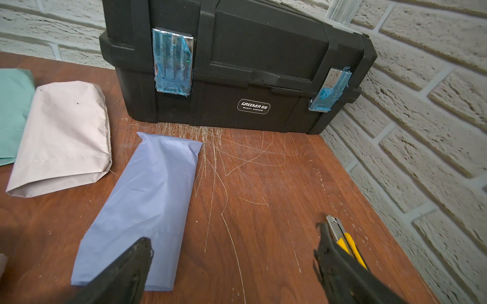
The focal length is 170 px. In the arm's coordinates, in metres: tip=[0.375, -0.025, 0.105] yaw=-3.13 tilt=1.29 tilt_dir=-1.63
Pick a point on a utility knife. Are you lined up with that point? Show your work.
Utility knife: at (347, 242)
Spot straight below the gripper: (212, 287)
Error right in the picture ≈ 0.176 m
Error up in the picture ≈ 0.054 m
Picture right, in the arm's axes = (cos(yaw), sin(yaw)) = (cos(-3.13), sin(-3.13)) = (-1.000, -0.012)
Picture up, in the arm's axes = (-sin(yaw), cos(yaw)) = (0.012, -1.000)
Move = error right · picture right + error up · picture up = 0.176 · (-1.000, -0.012) + 0.054 · (0.012, -1.000) = (-0.175, -0.056) m
Target = tip + move = (0.375, -0.025) + (-0.175, -0.056) = (0.200, -0.081) m
Distance to move = √((-0.175)² + (-0.056)²) = 0.184 m
Lined up (within 0.02 m)? 0.184 ≥ 0.02, so no
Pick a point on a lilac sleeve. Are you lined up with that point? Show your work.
Lilac sleeve: at (148, 205)
Spot straight below the gripper: (212, 287)
Error right in the picture ≈ -0.076 m
Error up in the picture ≈ 0.056 m
Picture right, in the arm's axes = (cos(yaw), sin(yaw)) = (cos(-3.13), sin(-3.13)) = (-1.000, -0.012)
Picture up, in the arm's axes = (-sin(yaw), cos(yaw)) = (0.012, -1.000)
Move = error right · picture right + error up · picture up = -0.076 · (-1.000, -0.012) + 0.056 · (0.012, -1.000) = (0.077, -0.055) m
Target = tip + move = (0.375, -0.025) + (0.077, -0.055) = (0.452, -0.080) m
Distance to move = √(0.077² + (-0.055)²) = 0.095 m
Lined up (within 0.02 m)? 0.095 ≥ 0.02, so no
